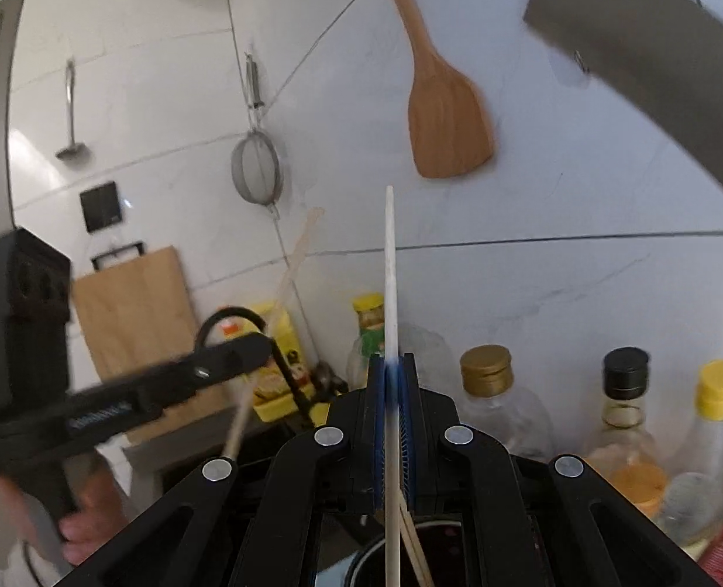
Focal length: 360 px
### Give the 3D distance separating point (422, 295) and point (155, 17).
90 centimetres

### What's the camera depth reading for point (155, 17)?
57 centimetres

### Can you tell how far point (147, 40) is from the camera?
58 centimetres

